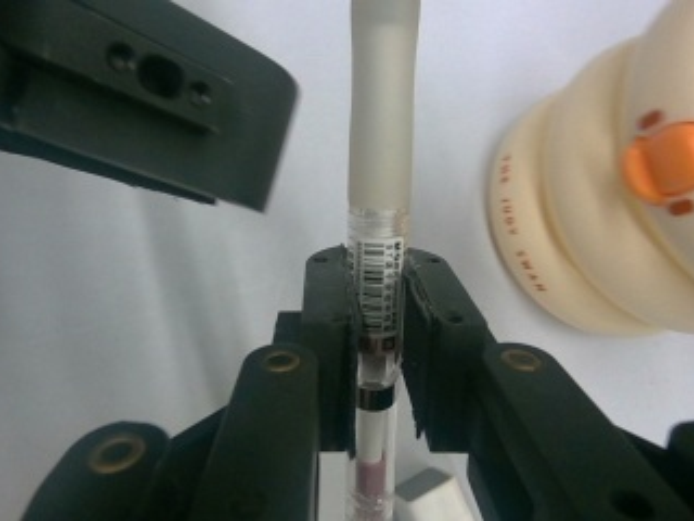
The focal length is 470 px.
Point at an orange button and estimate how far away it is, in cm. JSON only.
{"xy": [675, 159], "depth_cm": 10.8}
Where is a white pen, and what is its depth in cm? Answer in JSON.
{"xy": [378, 218], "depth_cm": 7.9}
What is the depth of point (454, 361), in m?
0.071
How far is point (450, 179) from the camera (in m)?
0.195
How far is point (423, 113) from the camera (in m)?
0.198
